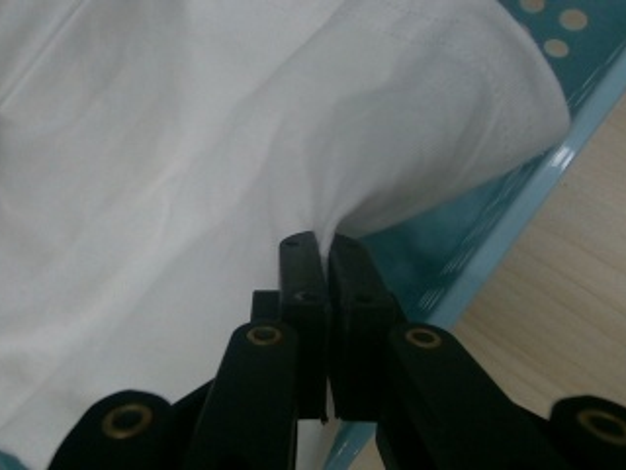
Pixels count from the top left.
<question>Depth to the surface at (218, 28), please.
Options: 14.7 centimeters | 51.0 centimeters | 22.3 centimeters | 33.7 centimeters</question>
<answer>14.7 centimeters</answer>
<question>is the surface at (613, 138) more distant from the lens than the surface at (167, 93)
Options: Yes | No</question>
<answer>Yes</answer>
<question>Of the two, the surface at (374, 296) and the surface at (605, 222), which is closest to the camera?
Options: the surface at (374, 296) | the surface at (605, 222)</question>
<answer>the surface at (374, 296)</answer>
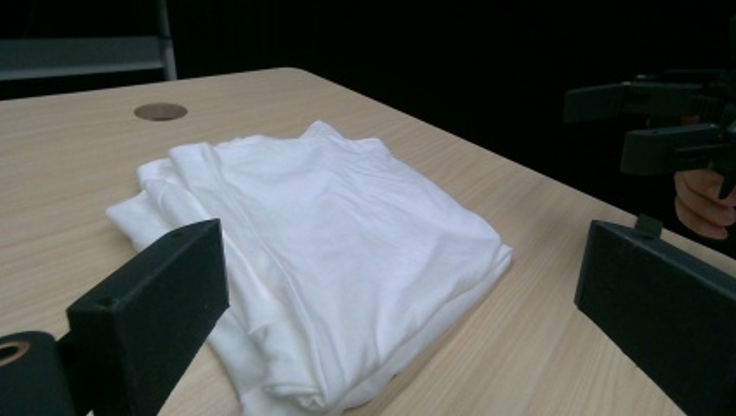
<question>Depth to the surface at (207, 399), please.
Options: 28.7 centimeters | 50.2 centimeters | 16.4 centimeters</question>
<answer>16.4 centimeters</answer>
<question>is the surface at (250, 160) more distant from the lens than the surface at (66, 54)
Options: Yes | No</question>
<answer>No</answer>
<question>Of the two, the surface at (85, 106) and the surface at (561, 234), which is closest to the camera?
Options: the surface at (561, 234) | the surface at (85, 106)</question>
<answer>the surface at (561, 234)</answer>
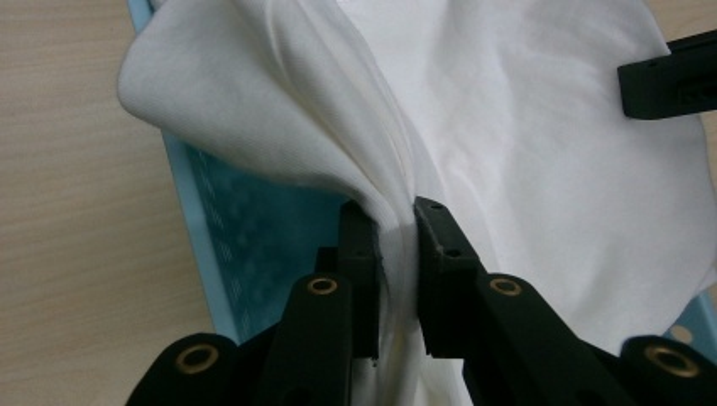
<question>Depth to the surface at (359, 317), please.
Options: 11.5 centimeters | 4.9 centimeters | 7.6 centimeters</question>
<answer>7.6 centimeters</answer>
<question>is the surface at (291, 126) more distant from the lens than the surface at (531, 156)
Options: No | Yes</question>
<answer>No</answer>
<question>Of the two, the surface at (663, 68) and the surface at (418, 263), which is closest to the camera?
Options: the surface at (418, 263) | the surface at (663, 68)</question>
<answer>the surface at (418, 263)</answer>
